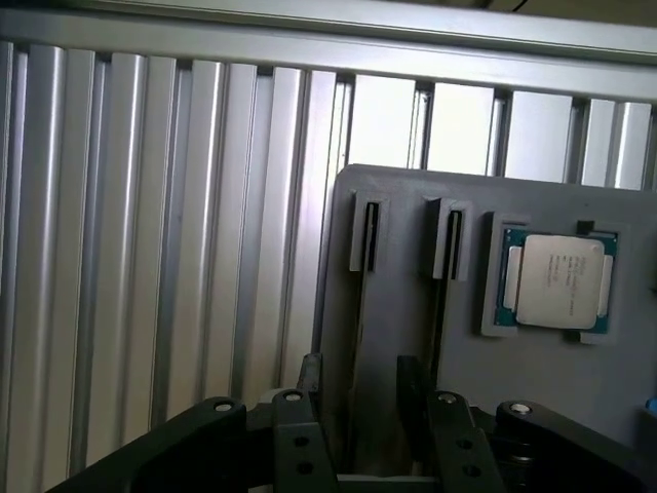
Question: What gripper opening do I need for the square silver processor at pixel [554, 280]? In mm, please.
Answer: 38

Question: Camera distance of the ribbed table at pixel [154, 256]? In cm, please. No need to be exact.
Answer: 20

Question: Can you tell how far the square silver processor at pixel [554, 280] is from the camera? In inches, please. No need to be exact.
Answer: 7

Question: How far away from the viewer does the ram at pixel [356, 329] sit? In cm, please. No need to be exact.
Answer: 20

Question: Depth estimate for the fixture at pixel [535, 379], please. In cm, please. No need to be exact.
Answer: 20

